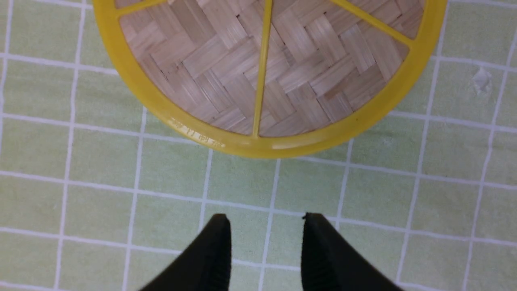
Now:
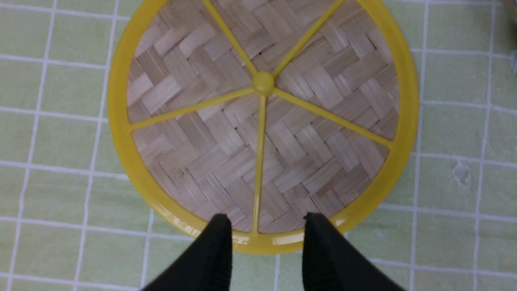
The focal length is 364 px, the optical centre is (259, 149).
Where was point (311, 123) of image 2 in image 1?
[324, 12]
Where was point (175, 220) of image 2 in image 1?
[170, 119]
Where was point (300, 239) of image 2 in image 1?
[303, 144]
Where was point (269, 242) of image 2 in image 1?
[269, 146]
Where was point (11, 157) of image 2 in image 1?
out of view
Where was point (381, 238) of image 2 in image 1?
[388, 147]
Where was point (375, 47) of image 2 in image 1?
out of view
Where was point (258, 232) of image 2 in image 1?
[259, 135]
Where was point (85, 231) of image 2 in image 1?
[72, 129]
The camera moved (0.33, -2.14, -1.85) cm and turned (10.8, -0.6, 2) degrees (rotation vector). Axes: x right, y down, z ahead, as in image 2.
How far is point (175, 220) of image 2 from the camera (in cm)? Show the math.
Same point in image 1: (170, 119)
Lens distortion: small
Corrected for the turn = (170, 119) rotated by (-10.8, 0.6, -2) degrees = (174, 191)
Disparity in y = 191 - 220 = -29 px
Pixels from centre = 191 - 149 = 42 px
Depth = (focal length · move down - pixels from centre · move ahead) / disparity = (364 · (-2.14) - 42 · (-1.85)) / (-29) = (-778.96 - (-77.7)) / (-29) = -701.26 / (-29) = 24.2 cm
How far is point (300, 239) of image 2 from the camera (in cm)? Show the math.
Same point in image 1: (303, 144)
Lens distortion: small
Corrected for the turn = (303, 144) rotated by (-10.8, 0.6, -2) degrees = (309, 212)
Disparity in y = 212 - 239 = -27 px
Pixels from centre = 212 - 149 = 63 px
Depth = (focal length · move down - pixels from centre · move ahead) / disparity = (364 · (-2.14) - 63 · (-1.85)) / (-27) = (-778.96 - (-116.55)) / (-27) = -662.41 / (-27) = 24.5 cm
